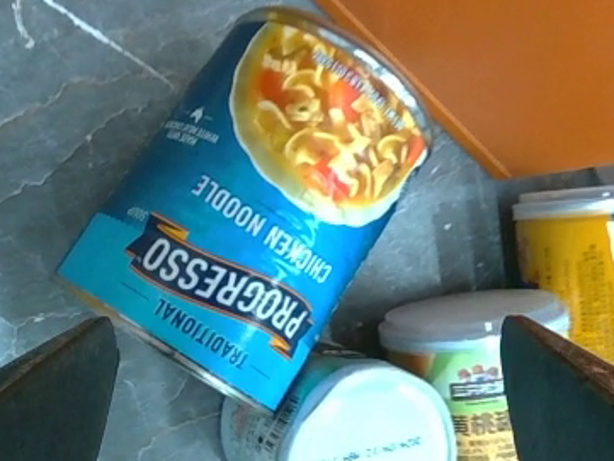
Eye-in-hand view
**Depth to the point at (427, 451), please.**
0.222 m

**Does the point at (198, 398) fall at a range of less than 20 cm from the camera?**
nope

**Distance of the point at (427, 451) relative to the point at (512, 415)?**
0.094 m

